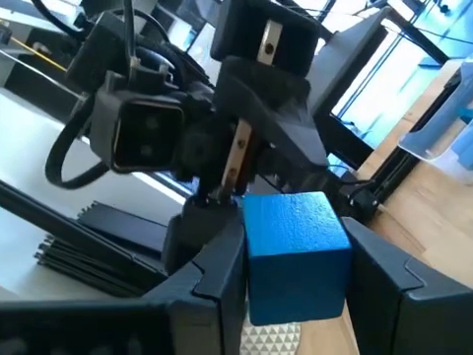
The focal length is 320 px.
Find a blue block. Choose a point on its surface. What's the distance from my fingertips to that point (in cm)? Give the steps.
Where the fingertips would meet: at (291, 233), depth ≈ 10.9 cm
Blue block: at (298, 242), depth ≈ 8.8 cm
Ahead = object depth − fingertip depth = 8.8 − 10.9 = -2.1 cm
Right of the fingertips ≈ 0.0 cm
Down from the fingertips ≈ -0.1 cm
Distance = √(ahead² + right² + down²) = √((-2.1)² + 0.0² + (-0.1)²) = 2.1 cm
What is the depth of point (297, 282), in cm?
8.9
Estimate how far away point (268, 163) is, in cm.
19.3
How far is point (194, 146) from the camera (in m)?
0.187
